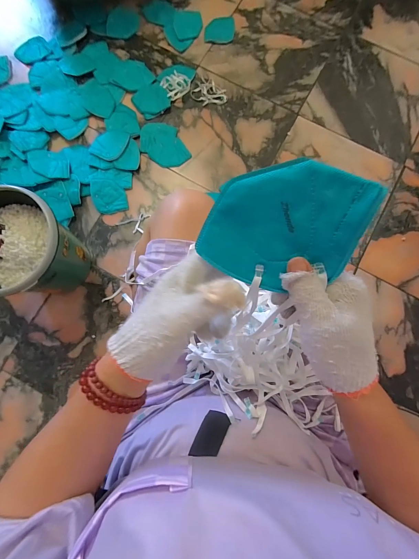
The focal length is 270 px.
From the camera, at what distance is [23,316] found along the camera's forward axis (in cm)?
79.4

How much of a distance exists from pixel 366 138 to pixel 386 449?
1002 mm

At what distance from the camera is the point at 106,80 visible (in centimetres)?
91.6

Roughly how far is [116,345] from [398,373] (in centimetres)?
89.4

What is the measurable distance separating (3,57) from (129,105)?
1.537 feet

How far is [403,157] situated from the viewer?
35.69 inches

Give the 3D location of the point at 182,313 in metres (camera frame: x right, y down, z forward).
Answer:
(-0.021, 0.027, 0.208)

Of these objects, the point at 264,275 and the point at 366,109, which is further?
the point at 366,109

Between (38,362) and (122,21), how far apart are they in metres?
1.210

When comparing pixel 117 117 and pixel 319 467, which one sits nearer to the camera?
pixel 319 467

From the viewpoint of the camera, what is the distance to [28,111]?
882mm

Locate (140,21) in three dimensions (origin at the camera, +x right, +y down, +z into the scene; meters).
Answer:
(-0.251, -0.941, 0.969)

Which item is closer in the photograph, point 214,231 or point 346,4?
point 214,231

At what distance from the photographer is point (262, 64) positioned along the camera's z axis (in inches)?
37.36

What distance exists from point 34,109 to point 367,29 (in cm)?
122.3

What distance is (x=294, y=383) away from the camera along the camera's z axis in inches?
14.24

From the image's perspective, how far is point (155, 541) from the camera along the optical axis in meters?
0.176

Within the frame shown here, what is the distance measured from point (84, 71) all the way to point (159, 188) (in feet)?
1.631

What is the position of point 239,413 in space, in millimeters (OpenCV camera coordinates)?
(39, 171, 337)

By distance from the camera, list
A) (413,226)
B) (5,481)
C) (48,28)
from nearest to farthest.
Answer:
(5,481)
(413,226)
(48,28)

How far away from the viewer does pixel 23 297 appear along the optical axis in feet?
2.593

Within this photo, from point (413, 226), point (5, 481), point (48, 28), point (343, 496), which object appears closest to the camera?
point (343, 496)

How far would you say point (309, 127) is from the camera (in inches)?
36.14
